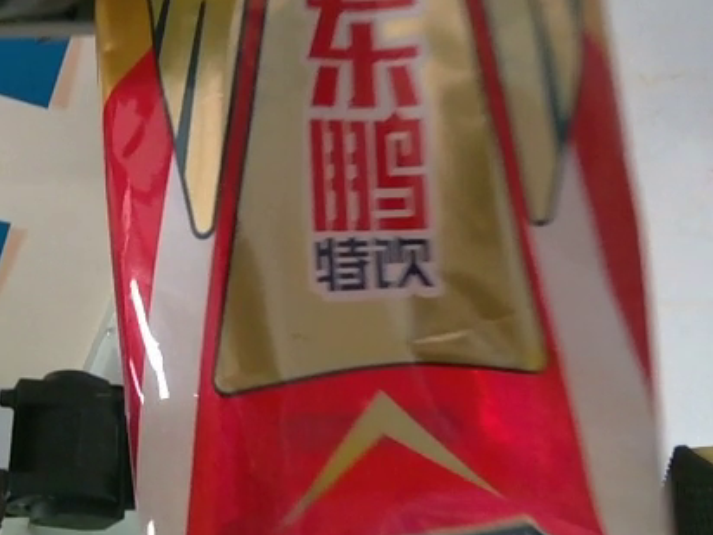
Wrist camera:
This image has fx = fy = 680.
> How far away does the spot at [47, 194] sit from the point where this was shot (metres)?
0.633 m.
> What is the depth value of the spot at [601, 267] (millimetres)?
80 mm.
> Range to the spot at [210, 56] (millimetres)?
75 mm.
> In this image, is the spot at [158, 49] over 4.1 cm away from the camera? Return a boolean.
True
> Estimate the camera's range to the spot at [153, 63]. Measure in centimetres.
7.7 cm.
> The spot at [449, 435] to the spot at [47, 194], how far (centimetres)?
64.1 cm.
